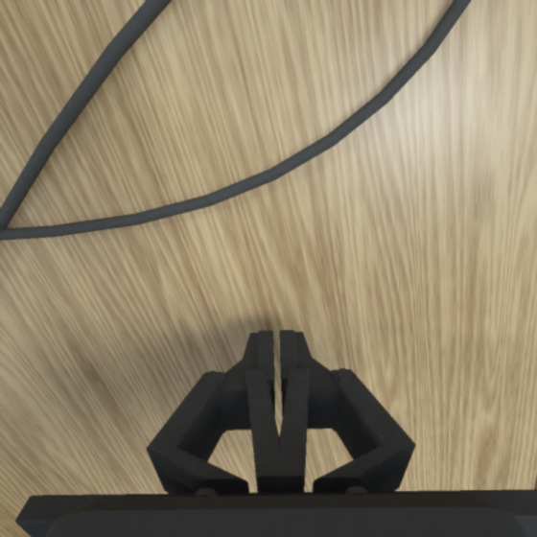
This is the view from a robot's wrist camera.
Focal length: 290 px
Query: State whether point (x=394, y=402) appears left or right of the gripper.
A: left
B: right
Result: B
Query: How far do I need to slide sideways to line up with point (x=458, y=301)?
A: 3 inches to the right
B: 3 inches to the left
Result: A
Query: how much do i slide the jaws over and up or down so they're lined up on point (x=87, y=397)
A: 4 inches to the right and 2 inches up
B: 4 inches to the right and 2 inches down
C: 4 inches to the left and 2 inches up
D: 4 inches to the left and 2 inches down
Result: D
